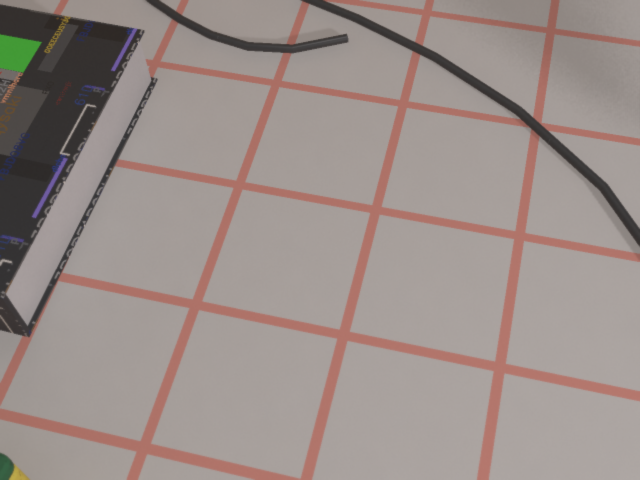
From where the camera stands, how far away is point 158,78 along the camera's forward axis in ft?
1.165

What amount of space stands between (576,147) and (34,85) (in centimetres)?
19.9

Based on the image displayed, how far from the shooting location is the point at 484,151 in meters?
0.330

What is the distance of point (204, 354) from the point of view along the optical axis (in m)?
0.289

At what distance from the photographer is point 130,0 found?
14.97 inches

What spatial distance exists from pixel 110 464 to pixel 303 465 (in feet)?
0.193

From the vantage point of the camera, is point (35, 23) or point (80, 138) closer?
point (80, 138)

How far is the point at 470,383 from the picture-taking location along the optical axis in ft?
0.919

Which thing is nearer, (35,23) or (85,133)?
(85,133)

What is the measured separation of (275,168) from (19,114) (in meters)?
0.092

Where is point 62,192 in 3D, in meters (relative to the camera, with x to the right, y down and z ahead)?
(-0.087, -0.016, 0.300)

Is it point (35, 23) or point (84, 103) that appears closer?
point (84, 103)

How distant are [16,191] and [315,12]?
14.9 centimetres

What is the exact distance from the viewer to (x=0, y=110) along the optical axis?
313 mm

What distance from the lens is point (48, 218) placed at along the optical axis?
0.965ft

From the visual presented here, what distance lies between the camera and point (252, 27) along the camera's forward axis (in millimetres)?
369

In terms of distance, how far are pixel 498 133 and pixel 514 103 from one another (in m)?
0.014

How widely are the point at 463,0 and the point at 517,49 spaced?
35 millimetres

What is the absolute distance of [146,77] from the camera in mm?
348

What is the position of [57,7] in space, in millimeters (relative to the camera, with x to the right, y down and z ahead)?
(-112, -99, 379)

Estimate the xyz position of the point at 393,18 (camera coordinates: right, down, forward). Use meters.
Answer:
(0.031, -0.092, 0.369)
